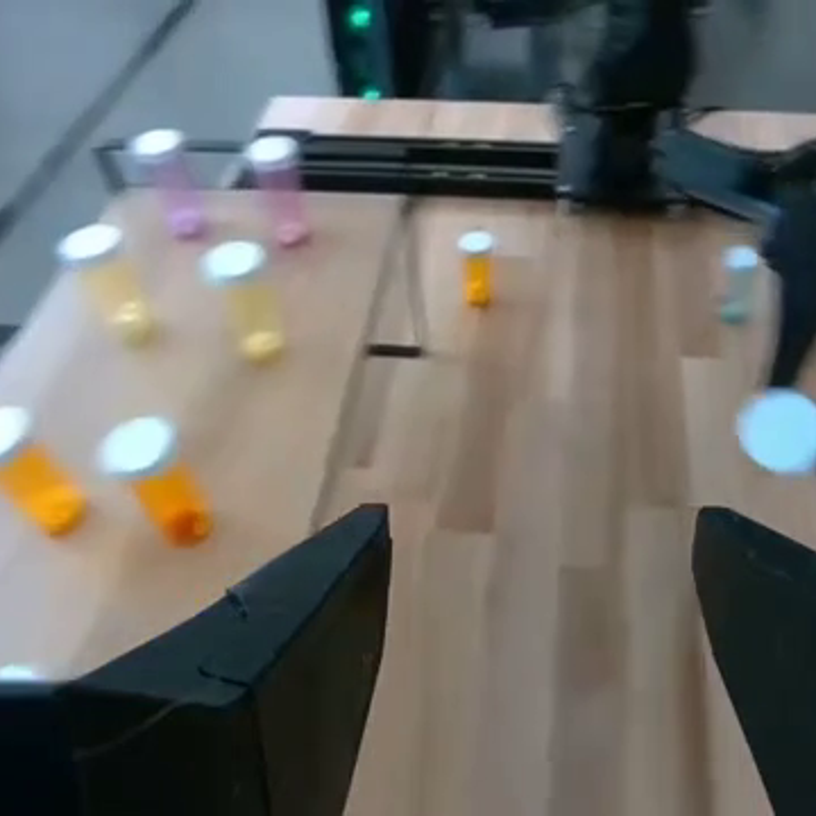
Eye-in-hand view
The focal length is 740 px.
[request] Moving your eyes downward from the top of the picture, which do you hit first: the pink bottle seen at (275, 148) or the white cap seen at (139, 445)?
[reply] The pink bottle.
[request] If a plate must go to the left of both the yellow bottle seen at (89, 250) and the pink bottle seen at (275, 148) in the image, which one must it go beside, the pink bottle seen at (275, 148) or the yellow bottle seen at (89, 250)?
[reply] The yellow bottle.
[request] To get rid of the white cap seen at (139, 445) with a single half-width crop, which side should I cut away, left or right?
[reply] Left.
[request] Assuming the lens faces south, is the white cap seen at (139, 445) east or west of the pink bottle seen at (275, 148)?
[reply] East.
[request] If a radar at the camera scanned the scene, which of the pink bottle seen at (275, 148) or the white cap seen at (139, 445) would give the shorter echo delay?
[reply] The white cap.
